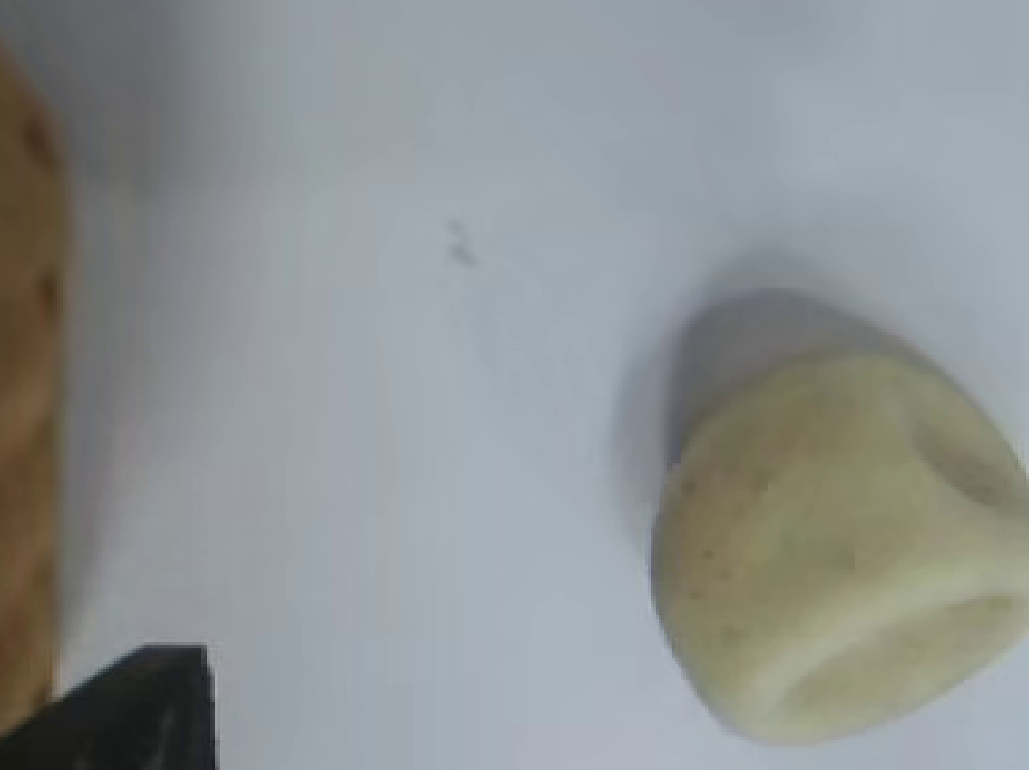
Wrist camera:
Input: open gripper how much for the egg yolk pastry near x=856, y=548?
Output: About 2.5 inches.
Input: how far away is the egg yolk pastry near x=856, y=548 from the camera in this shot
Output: About 7.8 inches.
